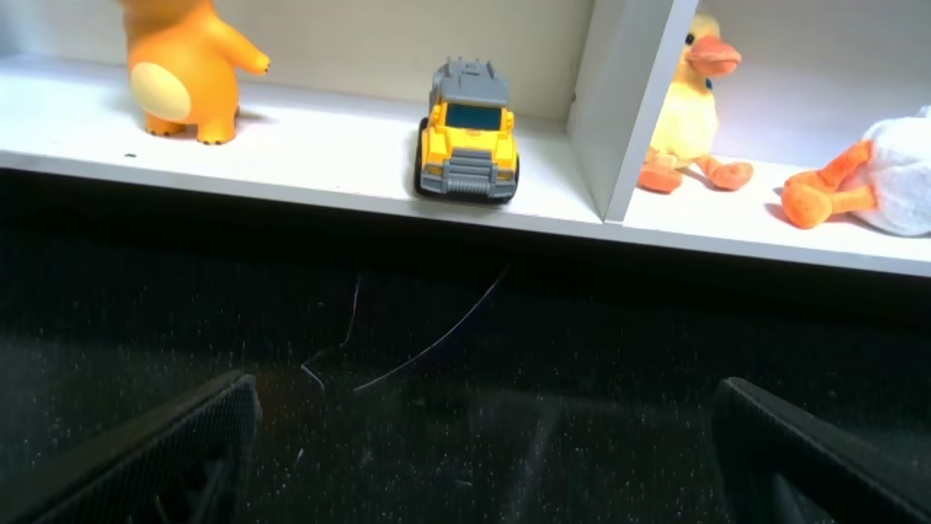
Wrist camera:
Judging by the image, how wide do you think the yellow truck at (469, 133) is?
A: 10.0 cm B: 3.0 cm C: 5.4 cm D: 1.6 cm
C
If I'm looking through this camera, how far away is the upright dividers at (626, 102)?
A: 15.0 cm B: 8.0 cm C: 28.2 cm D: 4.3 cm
C
